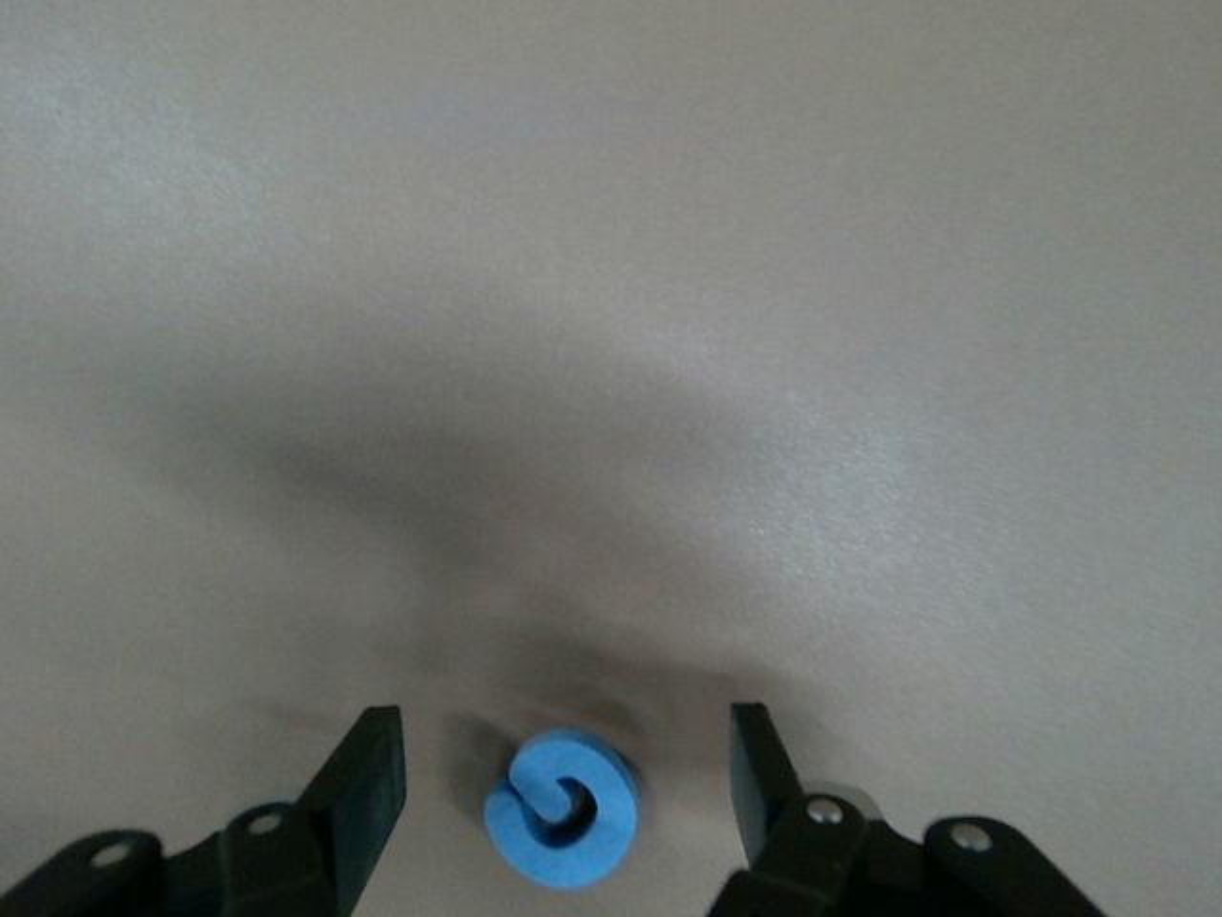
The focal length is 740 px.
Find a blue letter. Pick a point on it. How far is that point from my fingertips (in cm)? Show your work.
Where the fingertips would meet: at (566, 730), depth ≈ 16.4 cm
Blue letter: at (562, 809), depth ≈ 15.7 cm
Forward = object depth - fingertip depth = 15.7 - 16.4 = -0.7 cm
Right of the fingertips ≈ 0.0 cm
Down from the fingertips ≈ 1.5 cm
Straight-line distance = √(forward² + right² + down²) = √((-0.7)² + 0.0² + 1.5²) = 1.7 cm
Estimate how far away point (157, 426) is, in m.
0.16
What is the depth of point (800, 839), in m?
0.10
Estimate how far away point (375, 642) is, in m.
0.16
